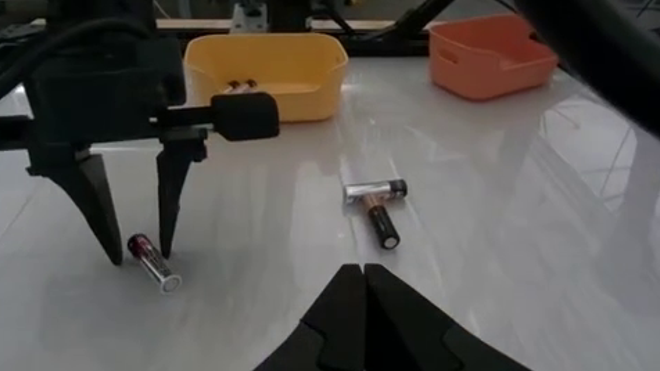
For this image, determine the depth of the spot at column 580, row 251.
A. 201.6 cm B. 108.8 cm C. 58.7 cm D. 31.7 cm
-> D. 31.7 cm
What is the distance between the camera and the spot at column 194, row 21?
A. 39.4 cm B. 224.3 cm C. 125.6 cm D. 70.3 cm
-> D. 70.3 cm
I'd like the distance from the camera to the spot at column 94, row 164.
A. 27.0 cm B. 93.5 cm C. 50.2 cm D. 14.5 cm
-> A. 27.0 cm
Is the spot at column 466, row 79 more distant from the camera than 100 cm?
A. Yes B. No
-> B. No
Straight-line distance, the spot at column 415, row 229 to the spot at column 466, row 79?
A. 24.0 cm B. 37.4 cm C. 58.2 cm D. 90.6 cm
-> A. 24.0 cm
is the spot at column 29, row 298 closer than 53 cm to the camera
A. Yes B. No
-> A. Yes
